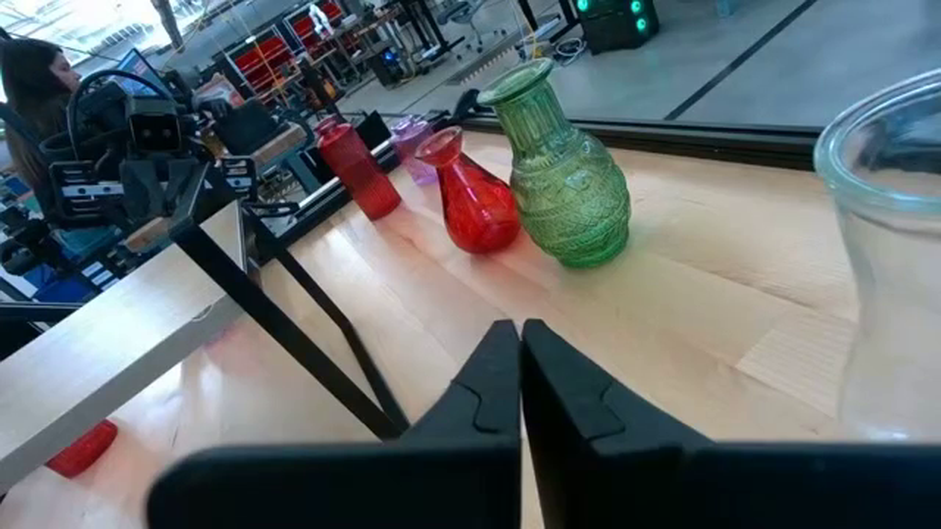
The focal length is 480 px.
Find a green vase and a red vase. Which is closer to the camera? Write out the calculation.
Green vase: pixel (566, 181), depth ≈ 29.6 cm
Red vase: pixel (481, 219), depth ≈ 40.0 cm
Depths: 29.6 < 40.0
Closer: green vase
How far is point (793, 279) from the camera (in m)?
0.254
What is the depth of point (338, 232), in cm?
63.8
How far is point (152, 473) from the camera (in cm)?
42.1
